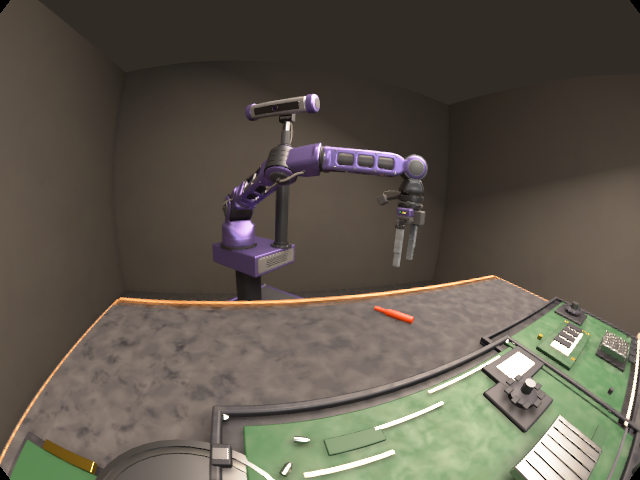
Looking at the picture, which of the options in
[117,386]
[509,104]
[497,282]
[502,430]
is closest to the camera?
[502,430]

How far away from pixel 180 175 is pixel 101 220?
3.014 feet

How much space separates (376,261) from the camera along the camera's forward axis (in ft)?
8.556

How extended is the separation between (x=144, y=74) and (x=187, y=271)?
83.15 inches

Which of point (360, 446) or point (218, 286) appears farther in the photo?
point (218, 286)

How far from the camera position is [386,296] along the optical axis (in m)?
0.834

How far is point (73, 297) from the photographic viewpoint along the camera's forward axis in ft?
3.508

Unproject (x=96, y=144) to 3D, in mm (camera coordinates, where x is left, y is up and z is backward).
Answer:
(1976, 844, -1293)

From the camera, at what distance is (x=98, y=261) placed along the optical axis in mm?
1477

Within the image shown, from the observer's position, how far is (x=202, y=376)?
1.252 feet

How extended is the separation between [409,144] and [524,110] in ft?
4.476

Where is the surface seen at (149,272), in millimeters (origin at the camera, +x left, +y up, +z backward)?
(1756, -335, -1978)

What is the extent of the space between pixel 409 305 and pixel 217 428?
0.679 meters

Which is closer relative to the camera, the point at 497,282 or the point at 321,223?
the point at 497,282

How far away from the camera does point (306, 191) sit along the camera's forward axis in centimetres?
222.3

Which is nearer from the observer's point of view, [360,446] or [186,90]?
[360,446]

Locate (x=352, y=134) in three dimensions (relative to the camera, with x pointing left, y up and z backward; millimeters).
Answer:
(-327, 1061, -2199)

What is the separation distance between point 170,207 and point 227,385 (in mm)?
2059

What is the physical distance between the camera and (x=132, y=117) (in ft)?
5.167

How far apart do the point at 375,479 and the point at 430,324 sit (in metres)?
0.511

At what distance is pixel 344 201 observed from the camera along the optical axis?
2345 millimetres

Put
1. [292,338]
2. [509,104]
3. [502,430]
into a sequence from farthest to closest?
[509,104] → [292,338] → [502,430]

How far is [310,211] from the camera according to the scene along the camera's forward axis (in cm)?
228.0
